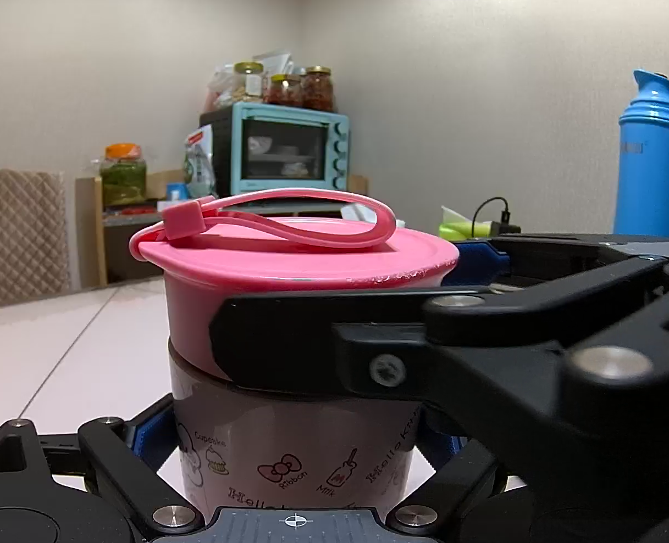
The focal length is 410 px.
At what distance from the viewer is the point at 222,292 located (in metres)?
0.086

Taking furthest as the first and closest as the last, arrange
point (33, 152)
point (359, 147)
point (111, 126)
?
point (359, 147) → point (111, 126) → point (33, 152)

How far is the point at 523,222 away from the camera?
98.2 cm

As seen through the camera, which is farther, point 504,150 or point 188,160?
point 188,160

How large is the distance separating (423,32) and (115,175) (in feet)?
3.302

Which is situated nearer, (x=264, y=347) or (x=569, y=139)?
(x=264, y=347)

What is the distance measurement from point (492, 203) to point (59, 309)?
100.3 cm

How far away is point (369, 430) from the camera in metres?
0.096

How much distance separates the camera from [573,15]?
764 millimetres

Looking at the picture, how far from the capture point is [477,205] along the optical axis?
1074mm

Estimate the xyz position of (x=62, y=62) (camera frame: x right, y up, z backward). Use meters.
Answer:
(-0.792, 0.654, -0.923)

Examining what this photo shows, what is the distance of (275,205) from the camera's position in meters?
1.197

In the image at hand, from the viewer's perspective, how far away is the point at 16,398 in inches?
8.95

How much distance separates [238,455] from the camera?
0.311ft

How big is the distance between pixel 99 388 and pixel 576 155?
3.401ft

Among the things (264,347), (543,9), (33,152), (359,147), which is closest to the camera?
(264,347)

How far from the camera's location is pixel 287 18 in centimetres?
141.7

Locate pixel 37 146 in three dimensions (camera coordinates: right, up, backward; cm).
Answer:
(-85.0, 38.6, -93.3)

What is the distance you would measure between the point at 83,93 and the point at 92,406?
114.7cm

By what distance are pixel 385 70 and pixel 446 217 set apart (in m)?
0.782

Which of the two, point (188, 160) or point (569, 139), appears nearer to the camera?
point (569, 139)

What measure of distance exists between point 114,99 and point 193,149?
1.034 feet

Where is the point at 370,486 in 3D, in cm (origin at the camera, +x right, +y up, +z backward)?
(1.1, -5.8, -10.0)
